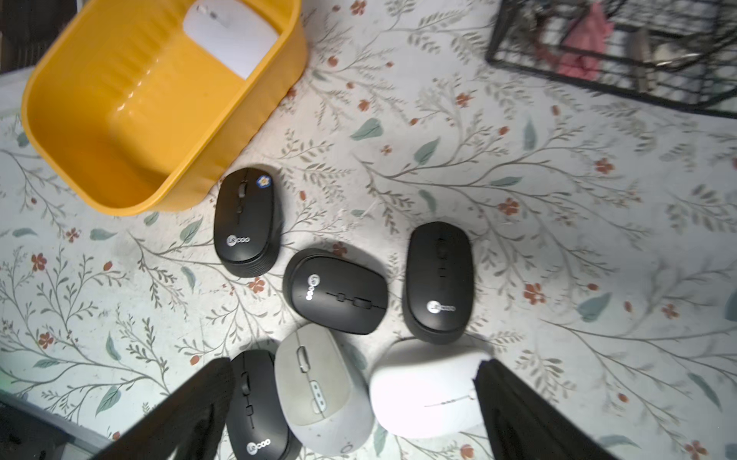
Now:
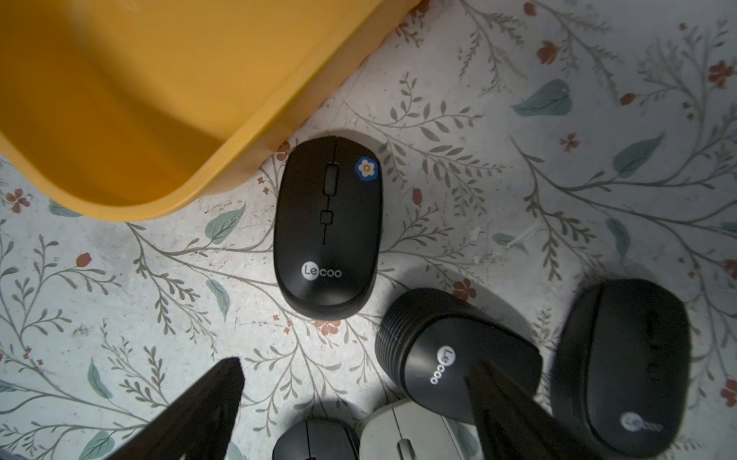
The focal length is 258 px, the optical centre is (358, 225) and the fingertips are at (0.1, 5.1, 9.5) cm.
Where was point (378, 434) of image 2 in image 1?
[286, 348]
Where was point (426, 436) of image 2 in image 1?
[315, 342]
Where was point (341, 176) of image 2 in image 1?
[248, 187]
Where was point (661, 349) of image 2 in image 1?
[447, 259]
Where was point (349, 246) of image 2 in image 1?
[253, 223]
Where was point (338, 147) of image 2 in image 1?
[248, 172]
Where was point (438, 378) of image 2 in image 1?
[311, 295]
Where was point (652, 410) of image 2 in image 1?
[446, 297]
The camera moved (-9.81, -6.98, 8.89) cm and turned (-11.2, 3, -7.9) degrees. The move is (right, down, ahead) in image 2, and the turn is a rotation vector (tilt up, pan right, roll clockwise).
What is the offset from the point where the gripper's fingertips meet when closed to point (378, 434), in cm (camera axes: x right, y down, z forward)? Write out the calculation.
Match in image 1: (286, 348)
Lens distortion: small
With the camera's turn undone = (286, 348) rotated by (11.2, -3, 7.9) degrees = (264, 281)
Shift in y = 281 - 434 = -153 px
Pixels from centre = 281 - 225 = 56 px
Depth = (focal length · move down - pixels from centre · move ahead) / shift = (258 · (-6.98) - 56 · 8.89) / (-153) = (-1800.84 - 497.84) / (-153) = -2298.68 / (-153) = 15.0 cm
Right of the camera ≈ 1.2 cm
Down from the camera ≈ 11.3 cm
Offset = (right, down, depth) - fingertips = (1.2, 11.3, 15.0) - (0.1, 5.1, 9.5) = (1.1, 6.2, 5.5) cm
Between the fingers? no
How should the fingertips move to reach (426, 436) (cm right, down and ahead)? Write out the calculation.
Match in image 1: (315, 342)
Lens distortion: small
With the camera's turn undone = (315, 342) rotated by (11.2, -3, 7.9) degrees = (293, 279)
Shift in y = 279 - 436 = -157 px
Pixels from centre = 279 - 225 = 54 px
Depth = (focal length · move down - pixels from centre · move ahead) / shift = (258 · (-6.98) - 54 · 8.89) / (-157) = (-1800.84 - 480.06) / (-157) = -2280.9 / (-157) = 14.5 cm
Right of the camera ≈ 3.9 cm
Down from the camera ≈ 11.1 cm
Offset = (right, down, depth) - fingertips = (3.9, 11.1, 14.5) - (0.1, 5.1, 9.5) = (3.8, 6.0, 5.0) cm
Between the fingers? no
